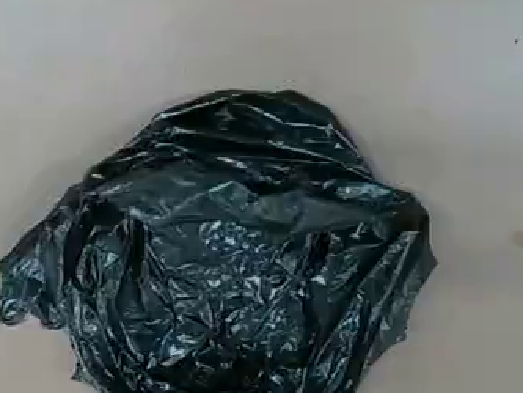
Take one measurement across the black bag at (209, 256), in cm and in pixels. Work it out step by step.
Actual span ≈ 32.5 cm
Edges: (106, 161), (355, 391)
Apparent span = √((355 − 106)² + (391 − 161)²) = 339 px
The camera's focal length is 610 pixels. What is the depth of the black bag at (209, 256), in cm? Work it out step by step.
Distance from the camera = focal length × actual span / apparent span = 610 × 32.5 / 339 = 58.5 cm
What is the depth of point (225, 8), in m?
0.541
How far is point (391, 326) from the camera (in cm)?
57.5
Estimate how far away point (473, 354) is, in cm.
63.1
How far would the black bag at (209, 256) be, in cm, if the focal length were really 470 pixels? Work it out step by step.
Distance from the camera = focal length × actual span / apparent span = 470 × 32.5 / 339 = 45.1 cm
